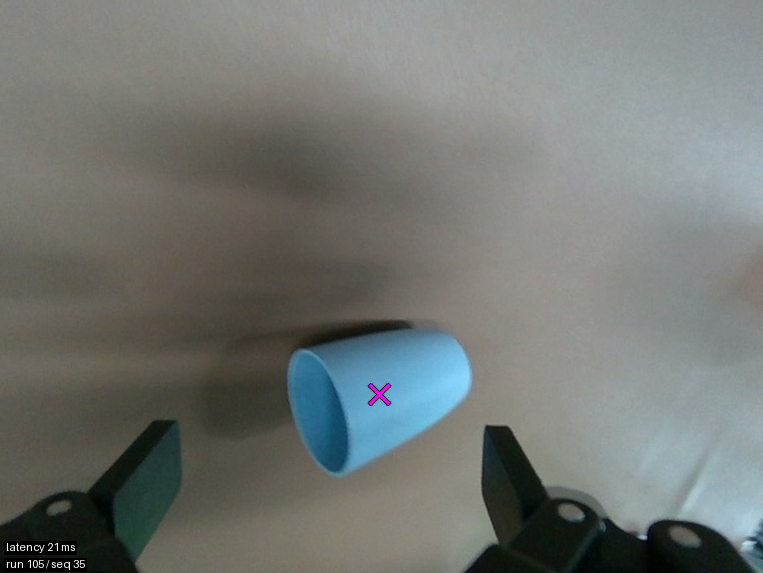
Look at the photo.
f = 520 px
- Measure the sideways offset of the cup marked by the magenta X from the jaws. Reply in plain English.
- 0.02 m right.
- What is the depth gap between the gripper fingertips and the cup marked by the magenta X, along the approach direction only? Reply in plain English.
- Estimated 0.13 m.
